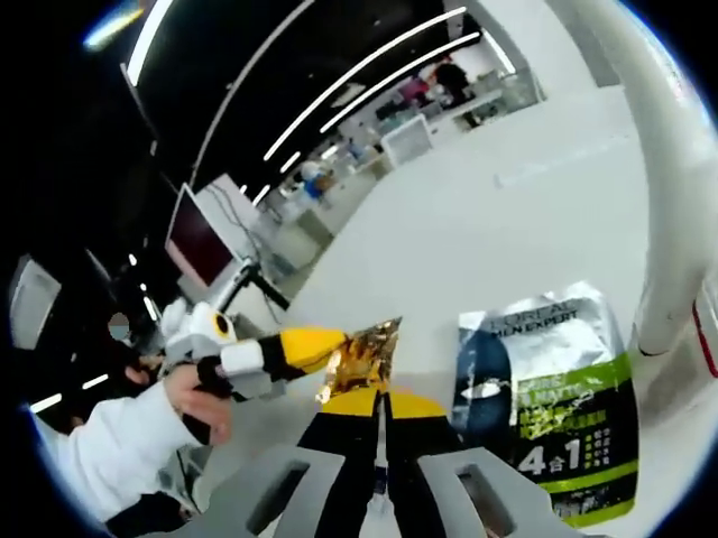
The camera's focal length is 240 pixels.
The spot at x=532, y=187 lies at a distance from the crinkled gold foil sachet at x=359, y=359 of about 289 mm.
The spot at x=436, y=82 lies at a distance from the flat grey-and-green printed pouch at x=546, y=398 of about 4034 mm.
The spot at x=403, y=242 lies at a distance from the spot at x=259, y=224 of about 3683 mm.
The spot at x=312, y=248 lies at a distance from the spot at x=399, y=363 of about 3427 mm.
